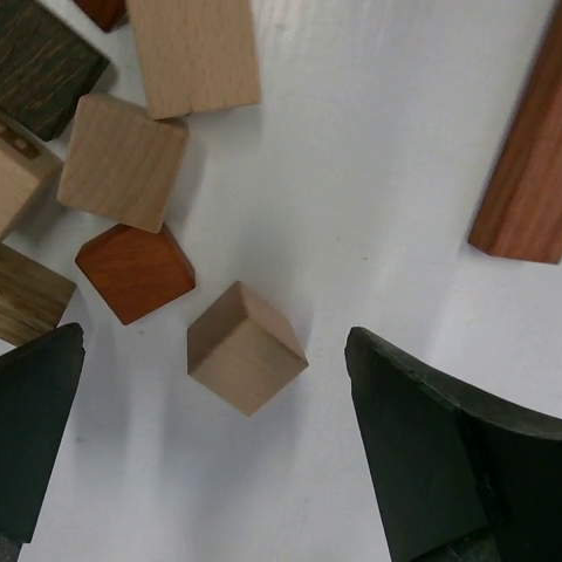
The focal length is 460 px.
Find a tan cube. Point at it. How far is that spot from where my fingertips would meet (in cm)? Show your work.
Where the fingertips would meet: pixel (213, 335), depth ≈ 14.9 cm
Tan cube: pixel (124, 157), depth ≈ 12.3 cm
Forward = object depth - fingertip depth = 12.3 - 14.9 = -2.6 cm
Right of the fingertips ≈ -2.3 cm
Down from the fingertips ≈ -5.1 cm
Total distance = √(forward² + right² + down²) = √((-2.6)² + (-2.3)² + (-5.1)²) = 6.2 cm
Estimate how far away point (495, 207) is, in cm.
16.1
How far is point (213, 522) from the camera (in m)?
0.225
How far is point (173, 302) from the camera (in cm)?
17.4
